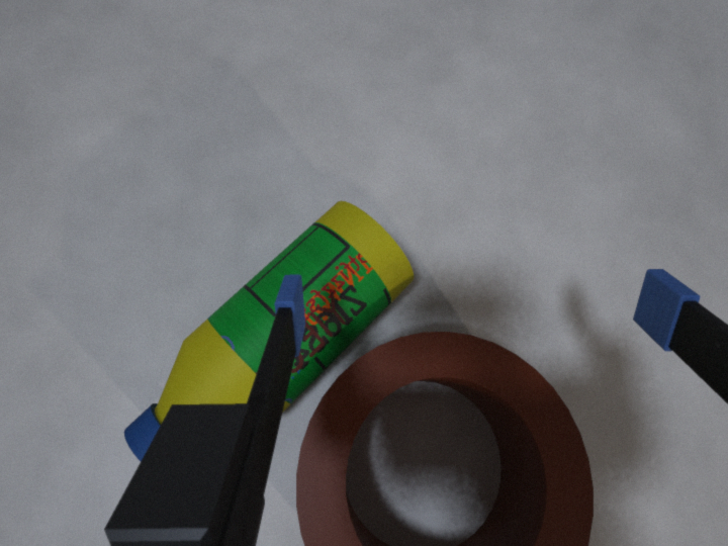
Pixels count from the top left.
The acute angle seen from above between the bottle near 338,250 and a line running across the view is 46°.
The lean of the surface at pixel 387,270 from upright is 51°.
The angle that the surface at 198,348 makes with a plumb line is 57°.
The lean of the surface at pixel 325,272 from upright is 88°.
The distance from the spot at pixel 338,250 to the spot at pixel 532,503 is 5.0 inches.
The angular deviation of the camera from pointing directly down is 16°.
